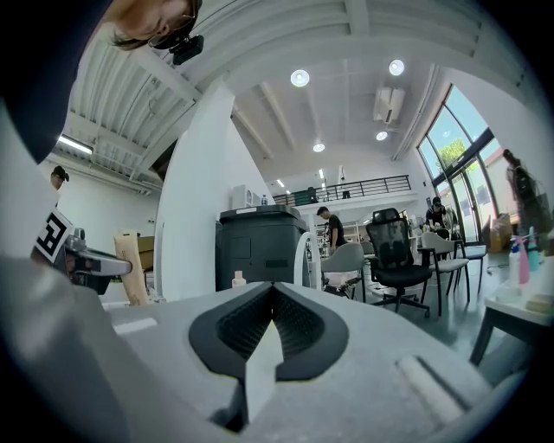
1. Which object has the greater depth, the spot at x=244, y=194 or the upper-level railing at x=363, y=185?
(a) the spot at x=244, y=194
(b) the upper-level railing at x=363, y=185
b
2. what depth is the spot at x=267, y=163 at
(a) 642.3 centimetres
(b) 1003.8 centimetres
a
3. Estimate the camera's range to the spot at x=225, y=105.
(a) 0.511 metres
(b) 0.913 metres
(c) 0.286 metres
b
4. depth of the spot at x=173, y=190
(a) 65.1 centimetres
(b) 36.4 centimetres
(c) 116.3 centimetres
a
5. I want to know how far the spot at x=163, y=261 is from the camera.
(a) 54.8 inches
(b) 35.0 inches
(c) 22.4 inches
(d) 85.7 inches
c
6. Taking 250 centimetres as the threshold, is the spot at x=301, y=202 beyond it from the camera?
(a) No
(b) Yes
b
